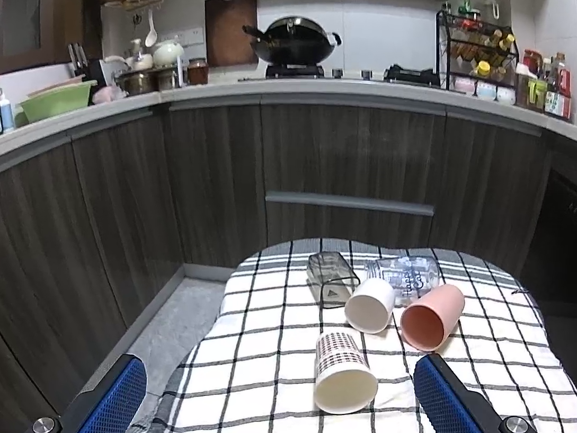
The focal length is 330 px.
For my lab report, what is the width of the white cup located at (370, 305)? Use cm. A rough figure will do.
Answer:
6
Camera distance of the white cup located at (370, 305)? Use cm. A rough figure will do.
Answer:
44
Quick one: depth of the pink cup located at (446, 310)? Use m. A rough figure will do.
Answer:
0.40
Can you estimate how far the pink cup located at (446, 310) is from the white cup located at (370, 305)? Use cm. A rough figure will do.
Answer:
11
